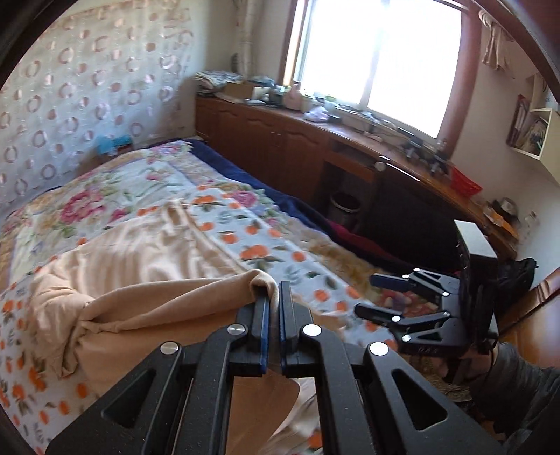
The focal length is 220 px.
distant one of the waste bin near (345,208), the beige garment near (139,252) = The waste bin.
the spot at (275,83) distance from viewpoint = 151 cm.
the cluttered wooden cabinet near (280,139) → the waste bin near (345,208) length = 63 cm.
